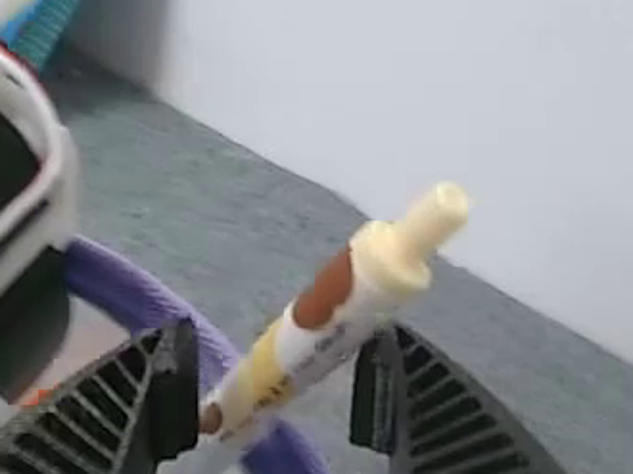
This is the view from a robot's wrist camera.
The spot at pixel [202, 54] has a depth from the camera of 63.1 cm.
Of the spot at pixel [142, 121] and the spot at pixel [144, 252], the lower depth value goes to the spot at pixel [144, 252].
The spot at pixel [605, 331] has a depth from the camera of 51.2 cm.
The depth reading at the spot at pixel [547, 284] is 52.4 cm.
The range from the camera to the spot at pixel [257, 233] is 53.3 cm.
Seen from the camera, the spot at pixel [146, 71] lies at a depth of 67.4 cm.
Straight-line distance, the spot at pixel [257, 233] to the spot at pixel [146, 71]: 21.4 cm.
